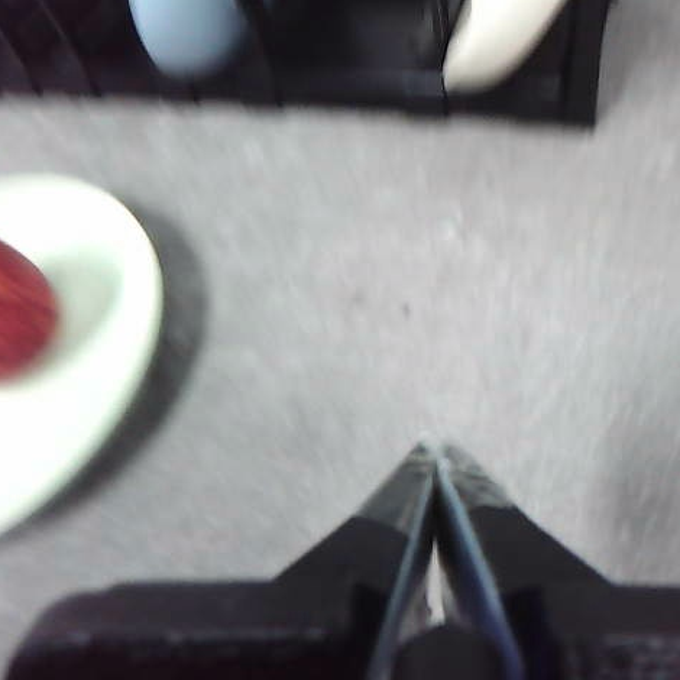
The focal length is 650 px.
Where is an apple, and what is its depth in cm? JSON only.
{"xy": [9, 300], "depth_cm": 28.2}
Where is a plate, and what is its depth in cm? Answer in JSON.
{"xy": [38, 426], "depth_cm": 29.8}
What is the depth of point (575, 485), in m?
0.250
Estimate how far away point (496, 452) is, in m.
0.262
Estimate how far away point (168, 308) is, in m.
0.326
